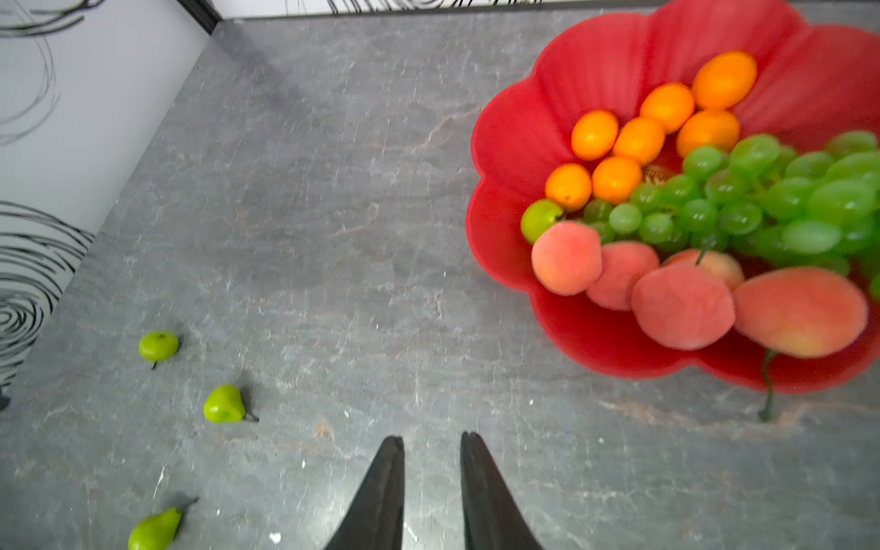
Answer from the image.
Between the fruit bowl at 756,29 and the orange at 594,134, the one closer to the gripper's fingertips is the orange.
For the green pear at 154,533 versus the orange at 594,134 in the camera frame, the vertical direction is down.
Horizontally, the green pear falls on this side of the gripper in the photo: left
